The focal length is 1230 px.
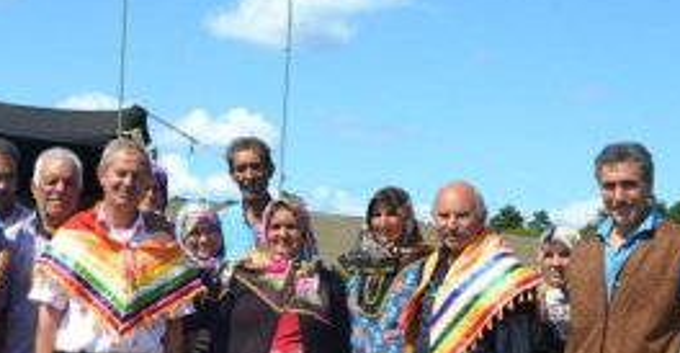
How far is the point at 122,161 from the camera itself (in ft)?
14.5

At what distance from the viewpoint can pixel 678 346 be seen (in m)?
3.82

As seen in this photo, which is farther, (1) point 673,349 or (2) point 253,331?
(2) point 253,331

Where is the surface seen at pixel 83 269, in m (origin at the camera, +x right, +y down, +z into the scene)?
(-0.90, 0.33, 4.36)

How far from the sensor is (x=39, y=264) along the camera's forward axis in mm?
4373

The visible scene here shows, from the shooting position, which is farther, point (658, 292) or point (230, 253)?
point (230, 253)

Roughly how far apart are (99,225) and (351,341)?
3.60ft

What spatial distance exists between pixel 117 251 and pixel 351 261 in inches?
38.1

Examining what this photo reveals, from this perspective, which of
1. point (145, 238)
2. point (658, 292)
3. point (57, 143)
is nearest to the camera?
point (658, 292)

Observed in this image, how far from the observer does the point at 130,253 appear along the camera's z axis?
440 cm

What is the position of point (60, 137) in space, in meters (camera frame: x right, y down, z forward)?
(-3.05, -0.42, 13.56)

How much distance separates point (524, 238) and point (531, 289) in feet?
55.8

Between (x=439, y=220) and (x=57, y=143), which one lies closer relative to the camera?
(x=439, y=220)

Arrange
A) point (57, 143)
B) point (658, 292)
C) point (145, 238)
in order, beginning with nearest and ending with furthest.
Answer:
point (658, 292) < point (145, 238) < point (57, 143)

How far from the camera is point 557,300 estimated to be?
455cm

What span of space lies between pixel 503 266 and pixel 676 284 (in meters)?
0.70

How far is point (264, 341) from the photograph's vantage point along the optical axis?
4.68 metres

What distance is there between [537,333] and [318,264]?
900 millimetres

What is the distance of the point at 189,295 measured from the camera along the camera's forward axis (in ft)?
14.9

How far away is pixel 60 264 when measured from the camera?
4.36 meters

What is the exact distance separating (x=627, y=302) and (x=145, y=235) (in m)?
1.76

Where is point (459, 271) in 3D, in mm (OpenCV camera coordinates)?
(429, 341, 4377)

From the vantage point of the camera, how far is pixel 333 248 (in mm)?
19407
